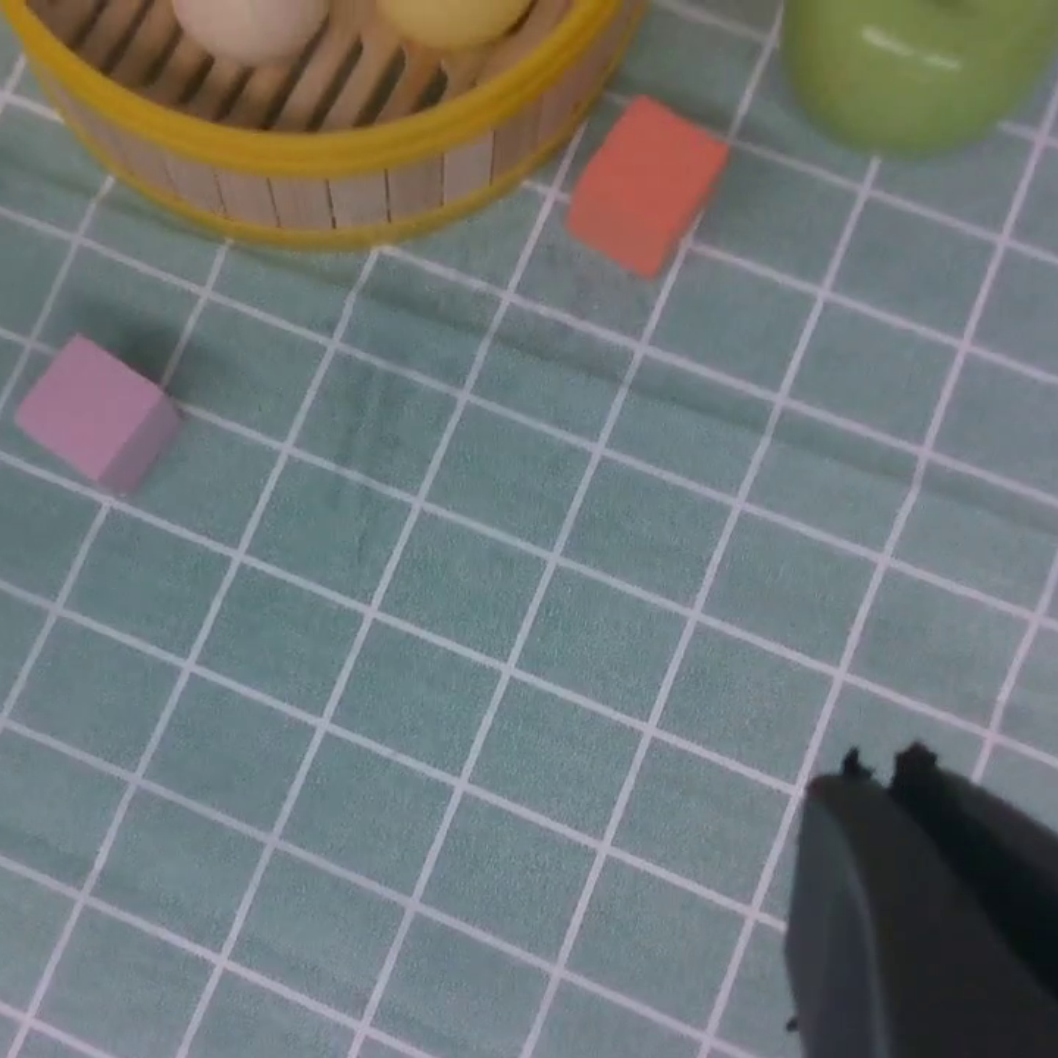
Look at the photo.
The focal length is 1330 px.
If you rotated the image a full 360 degrees, which side of the green apple near x=913, y=71 would the orange cube near x=653, y=174 be on, left or right?
Answer: left
Which way, right or left in the camera view, would the green apple near x=913, y=71 need to slide to close the horizontal gap with the orange cube near x=653, y=174?
Answer: left
